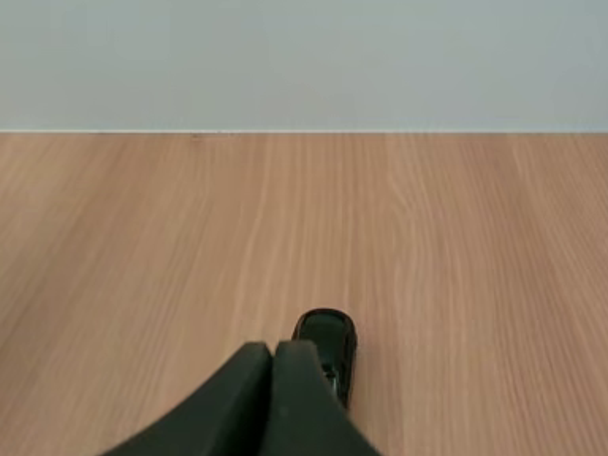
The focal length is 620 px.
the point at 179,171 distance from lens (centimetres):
40.2
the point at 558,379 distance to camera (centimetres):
26.3
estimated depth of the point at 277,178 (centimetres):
39.1
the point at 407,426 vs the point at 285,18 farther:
point at 285,18
